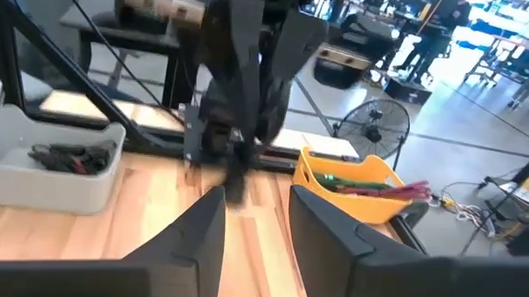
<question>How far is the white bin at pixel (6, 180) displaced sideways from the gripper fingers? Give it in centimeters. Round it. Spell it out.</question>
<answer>Left thirty centimetres.</answer>
